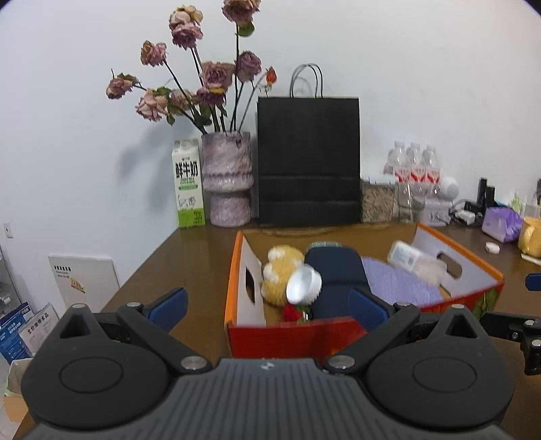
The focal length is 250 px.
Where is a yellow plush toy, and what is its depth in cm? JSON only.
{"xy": [284, 259], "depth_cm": 32.7}
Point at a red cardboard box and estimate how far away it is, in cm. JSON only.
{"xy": [256, 332], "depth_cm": 18.8}
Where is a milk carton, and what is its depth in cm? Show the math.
Position in the image: (186, 165)
Edges: (174, 184), (201, 182)
Size in the image = √((201 − 174)² + (184 − 182)²) = 27 px
True size ≈ 7.1 cm
Distance from the camera = focal length × true size ÷ size in the image = 250 × 7.1 ÷ 27 = 65.7 cm
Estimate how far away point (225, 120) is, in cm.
58.7
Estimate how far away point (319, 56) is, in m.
0.60
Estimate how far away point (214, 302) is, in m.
0.34
